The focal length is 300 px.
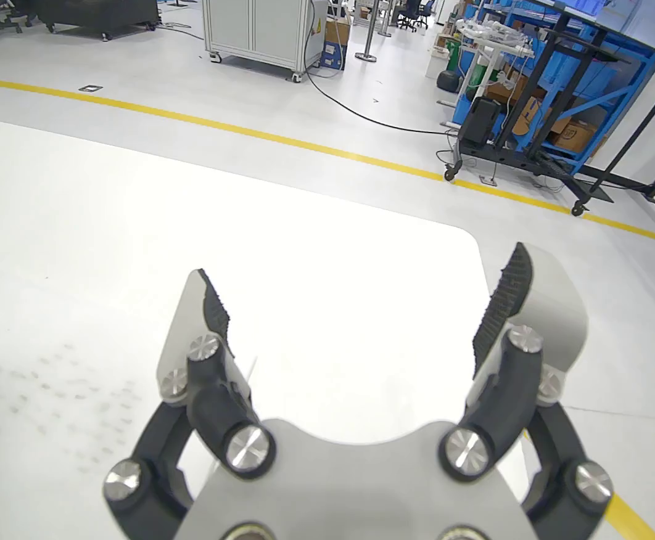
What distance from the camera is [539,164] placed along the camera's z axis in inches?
76.50

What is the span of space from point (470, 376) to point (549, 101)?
2.67 metres

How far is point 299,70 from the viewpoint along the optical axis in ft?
9.45

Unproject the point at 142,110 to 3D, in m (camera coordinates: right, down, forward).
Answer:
(-1.375, -1.189, 2.136)

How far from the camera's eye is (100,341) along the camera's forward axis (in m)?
0.26

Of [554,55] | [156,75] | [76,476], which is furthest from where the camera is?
[156,75]

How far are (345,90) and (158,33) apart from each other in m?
2.71

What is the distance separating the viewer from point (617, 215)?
1.95 meters

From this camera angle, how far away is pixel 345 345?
0.29 meters

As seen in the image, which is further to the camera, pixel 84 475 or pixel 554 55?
pixel 554 55

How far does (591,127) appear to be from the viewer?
2.05 metres

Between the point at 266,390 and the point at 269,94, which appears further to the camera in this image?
the point at 269,94

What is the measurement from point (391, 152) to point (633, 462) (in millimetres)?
2097

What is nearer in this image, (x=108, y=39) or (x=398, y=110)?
(x=398, y=110)

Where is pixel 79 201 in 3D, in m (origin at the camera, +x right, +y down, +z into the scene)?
(-0.311, -0.085, 0.368)

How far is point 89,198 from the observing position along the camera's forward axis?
374 mm

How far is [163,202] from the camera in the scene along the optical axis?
0.39 meters

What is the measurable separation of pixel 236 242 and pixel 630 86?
292.3cm

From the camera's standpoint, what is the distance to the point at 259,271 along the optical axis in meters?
0.33

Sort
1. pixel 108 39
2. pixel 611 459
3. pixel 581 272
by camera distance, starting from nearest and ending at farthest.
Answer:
pixel 611 459 → pixel 581 272 → pixel 108 39

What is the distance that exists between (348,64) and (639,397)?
4332 millimetres

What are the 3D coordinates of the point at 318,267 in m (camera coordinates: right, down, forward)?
(-0.007, -0.003, 0.349)

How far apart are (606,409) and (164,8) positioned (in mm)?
7238
